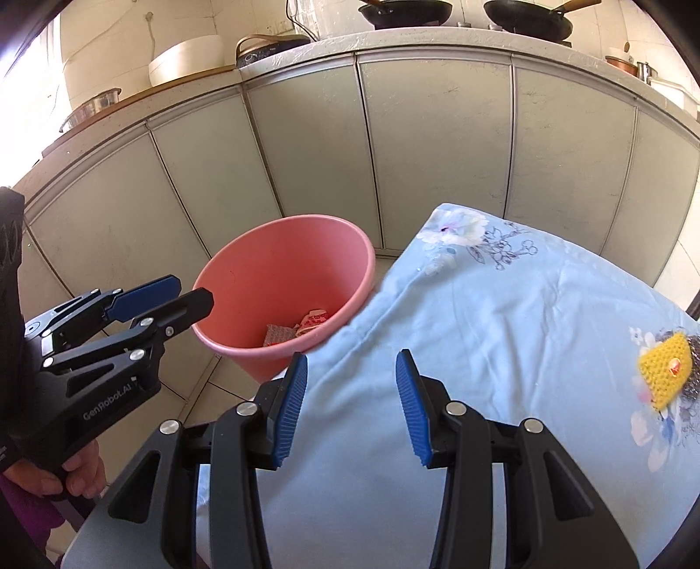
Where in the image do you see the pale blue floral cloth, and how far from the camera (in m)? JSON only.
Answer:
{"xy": [503, 350], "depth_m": 0.189}

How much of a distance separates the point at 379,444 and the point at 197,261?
678mm

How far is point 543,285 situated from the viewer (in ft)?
0.728

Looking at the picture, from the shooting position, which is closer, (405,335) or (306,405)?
(306,405)

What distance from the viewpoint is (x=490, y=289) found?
9.22 inches

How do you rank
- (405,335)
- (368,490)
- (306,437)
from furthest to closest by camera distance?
(405,335) → (306,437) → (368,490)

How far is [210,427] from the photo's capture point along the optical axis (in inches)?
2.87

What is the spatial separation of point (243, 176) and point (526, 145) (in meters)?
0.827

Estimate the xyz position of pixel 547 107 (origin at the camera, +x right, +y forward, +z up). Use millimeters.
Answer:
(487, 413, 446)

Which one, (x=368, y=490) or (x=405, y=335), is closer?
(x=368, y=490)

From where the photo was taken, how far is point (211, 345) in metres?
0.224

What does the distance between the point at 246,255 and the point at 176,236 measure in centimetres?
36.1

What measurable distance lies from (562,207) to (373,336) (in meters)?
0.753

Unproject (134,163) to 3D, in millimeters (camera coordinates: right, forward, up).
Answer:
(-478, 404, 279)

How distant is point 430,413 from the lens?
76 millimetres

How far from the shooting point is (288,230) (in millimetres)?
374

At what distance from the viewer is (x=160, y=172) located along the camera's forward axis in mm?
479

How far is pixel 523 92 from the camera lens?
41.6cm
